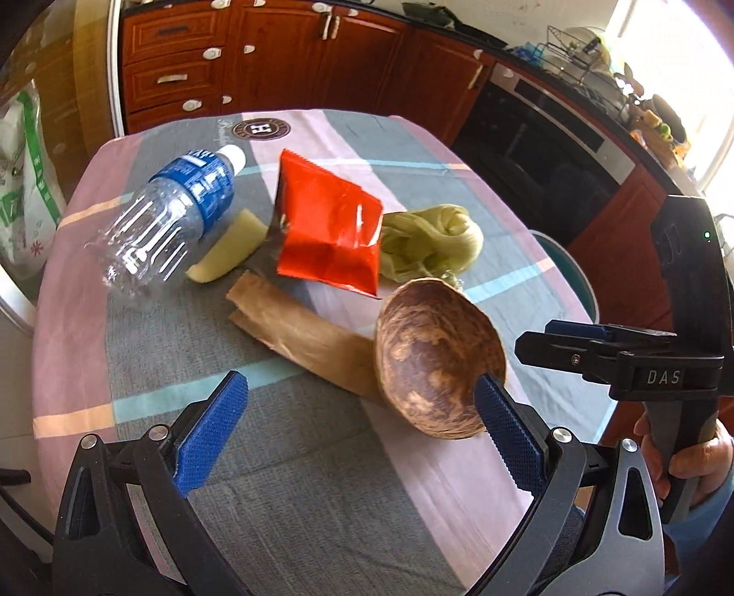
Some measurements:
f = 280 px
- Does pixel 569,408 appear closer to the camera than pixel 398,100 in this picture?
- yes
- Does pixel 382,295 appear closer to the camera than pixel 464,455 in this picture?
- no
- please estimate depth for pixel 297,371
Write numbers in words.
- seventeen centimetres
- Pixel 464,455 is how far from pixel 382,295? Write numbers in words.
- thirteen centimetres
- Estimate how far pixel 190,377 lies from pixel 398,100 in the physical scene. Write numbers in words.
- one hundred forty-five centimetres
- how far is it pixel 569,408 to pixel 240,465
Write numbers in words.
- twenty-eight centimetres
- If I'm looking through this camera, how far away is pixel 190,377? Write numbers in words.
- fourteen centimetres
